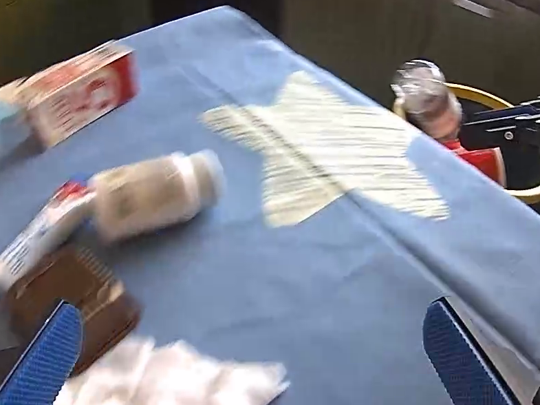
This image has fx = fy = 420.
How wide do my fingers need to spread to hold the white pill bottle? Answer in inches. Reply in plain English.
The true width of the white pill bottle is 1.8 inches.

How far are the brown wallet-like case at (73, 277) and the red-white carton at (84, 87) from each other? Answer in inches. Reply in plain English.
Measured in 3D, the distance from the brown wallet-like case at (73, 277) to the red-white carton at (84, 87) is 7.9 inches.

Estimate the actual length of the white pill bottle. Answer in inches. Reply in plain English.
The longest visible dimension of the white pill bottle is 3.6 inches.

